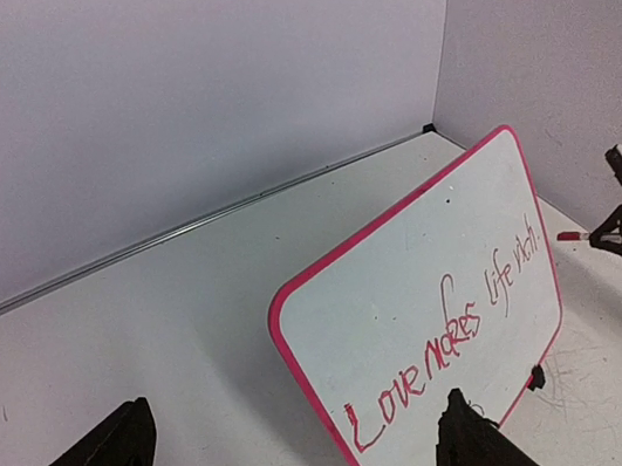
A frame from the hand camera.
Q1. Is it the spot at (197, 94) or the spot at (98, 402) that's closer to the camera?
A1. the spot at (98, 402)

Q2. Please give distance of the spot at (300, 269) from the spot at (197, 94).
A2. approx. 306 mm

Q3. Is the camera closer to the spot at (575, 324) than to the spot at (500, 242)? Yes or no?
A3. no

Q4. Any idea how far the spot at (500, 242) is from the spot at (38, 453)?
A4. approx. 585 mm

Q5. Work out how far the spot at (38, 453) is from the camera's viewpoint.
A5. approx. 358 mm

